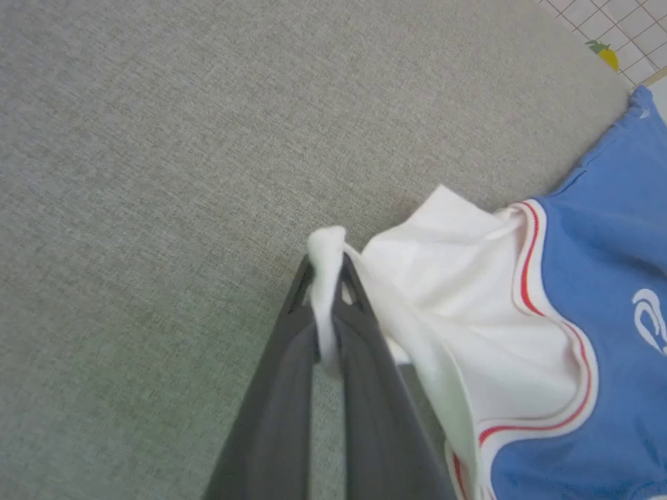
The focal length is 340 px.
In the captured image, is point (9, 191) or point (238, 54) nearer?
point (9, 191)

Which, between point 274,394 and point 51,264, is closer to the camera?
point 274,394

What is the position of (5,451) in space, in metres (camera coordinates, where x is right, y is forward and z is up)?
(-0.095, 0.090, -0.059)

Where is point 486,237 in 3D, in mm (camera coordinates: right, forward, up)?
(67, 152, 6)

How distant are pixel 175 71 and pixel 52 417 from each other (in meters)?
0.128

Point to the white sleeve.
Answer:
[448,277]

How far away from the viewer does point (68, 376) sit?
3.87 inches

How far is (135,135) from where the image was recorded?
11.6 cm

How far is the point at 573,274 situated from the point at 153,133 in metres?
0.201

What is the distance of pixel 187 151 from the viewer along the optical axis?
0.122 m

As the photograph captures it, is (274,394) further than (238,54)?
No

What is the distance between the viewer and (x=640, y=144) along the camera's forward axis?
25.4 centimetres

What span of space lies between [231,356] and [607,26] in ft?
3.200

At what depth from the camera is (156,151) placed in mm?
118

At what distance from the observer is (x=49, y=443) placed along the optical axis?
0.309ft

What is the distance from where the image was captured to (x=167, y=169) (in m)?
0.118

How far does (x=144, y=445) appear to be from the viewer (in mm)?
103

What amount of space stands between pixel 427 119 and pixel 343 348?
139mm
